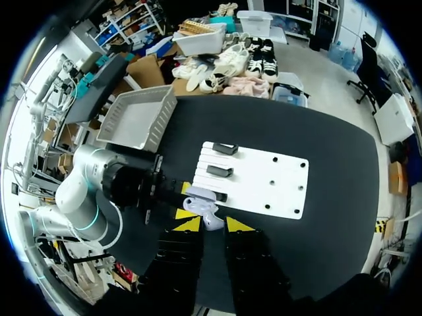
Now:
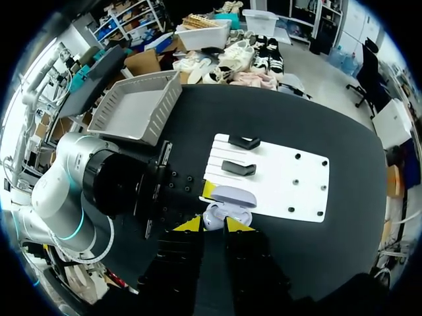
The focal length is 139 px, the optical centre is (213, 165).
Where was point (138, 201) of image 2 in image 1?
[140, 198]
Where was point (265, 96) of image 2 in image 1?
[250, 104]
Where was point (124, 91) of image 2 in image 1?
[128, 102]
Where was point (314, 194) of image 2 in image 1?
[290, 193]
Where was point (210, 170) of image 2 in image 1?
[198, 172]
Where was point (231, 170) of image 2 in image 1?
[215, 172]
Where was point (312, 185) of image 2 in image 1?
[289, 186]
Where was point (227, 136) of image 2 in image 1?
[212, 144]
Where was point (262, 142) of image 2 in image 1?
[241, 148]
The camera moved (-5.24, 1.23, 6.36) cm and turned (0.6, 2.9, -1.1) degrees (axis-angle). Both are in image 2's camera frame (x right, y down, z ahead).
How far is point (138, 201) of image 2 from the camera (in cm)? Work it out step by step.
In image 1: (140, 198)
Lens distortion: too large to triangulate
Depth by eye: about 15.4 cm
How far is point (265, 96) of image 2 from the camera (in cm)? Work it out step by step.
In image 1: (250, 104)
Lens distortion: too large to triangulate
Depth by eye: about 34.9 cm
